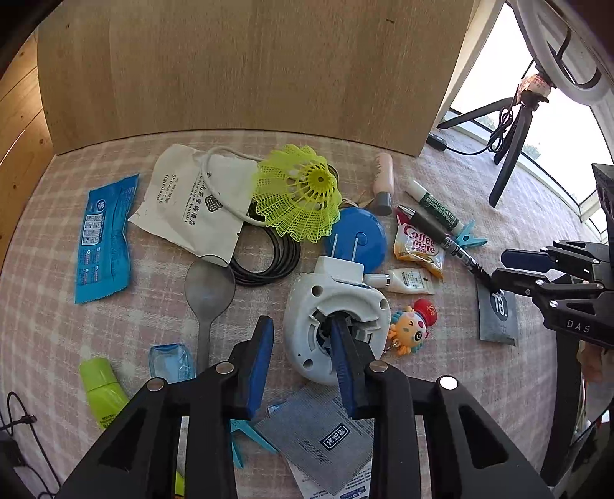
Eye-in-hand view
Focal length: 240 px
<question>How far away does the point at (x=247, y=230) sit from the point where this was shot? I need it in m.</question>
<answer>0.167 m</answer>
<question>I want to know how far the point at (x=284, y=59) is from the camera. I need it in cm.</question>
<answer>15.7 cm</answer>
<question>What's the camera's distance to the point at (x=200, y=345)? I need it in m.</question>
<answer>0.126 m</answer>
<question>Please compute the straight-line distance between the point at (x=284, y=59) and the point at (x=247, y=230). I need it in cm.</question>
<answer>16.3 cm</answer>
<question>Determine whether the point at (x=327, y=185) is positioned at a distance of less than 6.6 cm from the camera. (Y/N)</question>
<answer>N</answer>
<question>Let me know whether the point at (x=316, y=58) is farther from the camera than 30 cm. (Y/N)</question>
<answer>N</answer>
